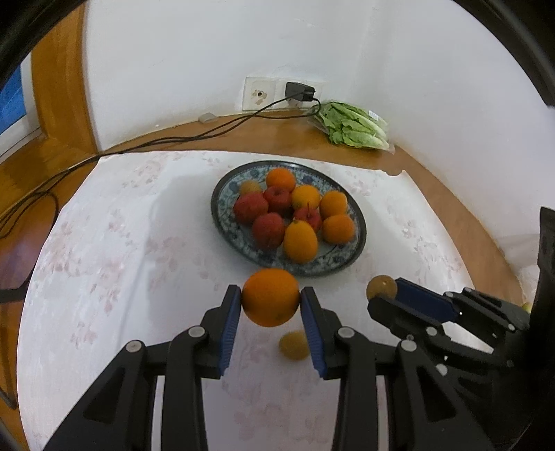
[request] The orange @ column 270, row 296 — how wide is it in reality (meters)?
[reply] Around 0.032 meters, I'd say.
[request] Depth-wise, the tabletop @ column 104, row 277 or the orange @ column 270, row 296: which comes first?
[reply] Should be the orange.
